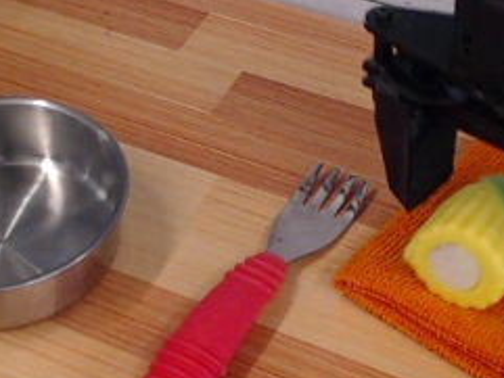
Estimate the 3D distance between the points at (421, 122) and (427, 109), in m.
0.005
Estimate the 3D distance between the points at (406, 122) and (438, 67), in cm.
2.5
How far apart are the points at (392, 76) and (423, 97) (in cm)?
1.2
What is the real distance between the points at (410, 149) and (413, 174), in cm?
1.3
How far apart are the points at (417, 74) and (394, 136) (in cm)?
2.3
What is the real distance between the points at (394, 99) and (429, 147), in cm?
2.8
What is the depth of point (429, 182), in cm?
43.9
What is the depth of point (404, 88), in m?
0.41
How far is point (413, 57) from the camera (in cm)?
41.0
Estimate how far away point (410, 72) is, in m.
0.41
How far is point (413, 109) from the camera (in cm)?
40.5
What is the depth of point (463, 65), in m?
0.38
